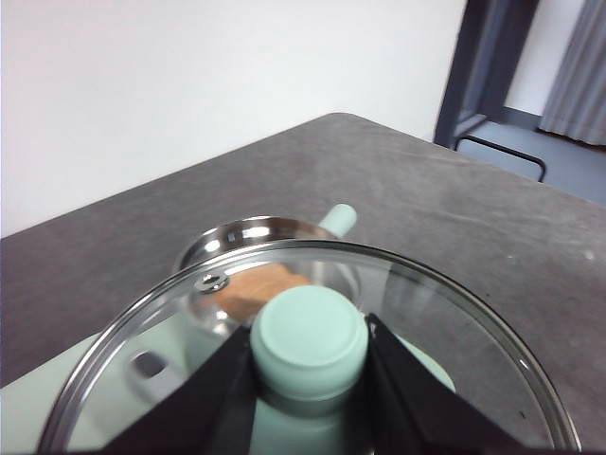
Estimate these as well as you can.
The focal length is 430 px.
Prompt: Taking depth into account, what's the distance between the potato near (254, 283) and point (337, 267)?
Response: 0.037 metres

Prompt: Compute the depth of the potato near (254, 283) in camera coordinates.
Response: 0.175 metres

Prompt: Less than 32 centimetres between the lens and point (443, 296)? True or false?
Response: true

